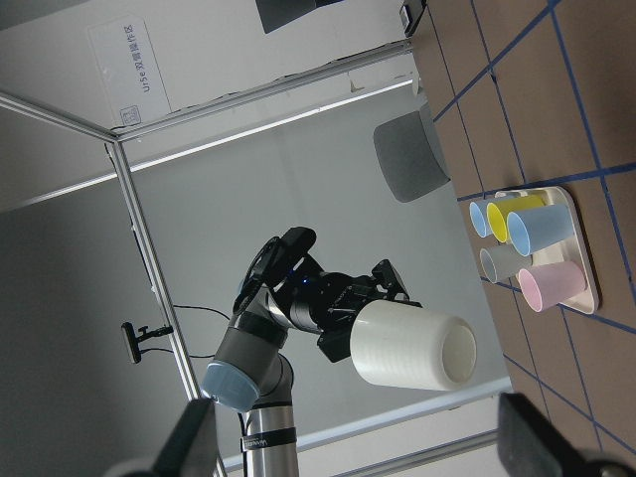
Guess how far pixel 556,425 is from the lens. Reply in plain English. The distance from the camera to pixel 556,425 is 110.5 cm.
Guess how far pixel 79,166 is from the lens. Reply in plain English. The distance from the camera to pixel 79,166 is 244.7 cm.
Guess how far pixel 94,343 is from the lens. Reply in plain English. The distance from the camera to pixel 94,343 is 245.1 cm.
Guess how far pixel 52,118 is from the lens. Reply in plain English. The distance from the camera to pixel 52,118 is 101.5 cm.
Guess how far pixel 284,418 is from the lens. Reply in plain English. The distance from the camera to pixel 284,418 is 67.4 cm.
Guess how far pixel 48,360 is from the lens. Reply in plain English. The distance from the camera to pixel 48,360 is 246.4 cm.
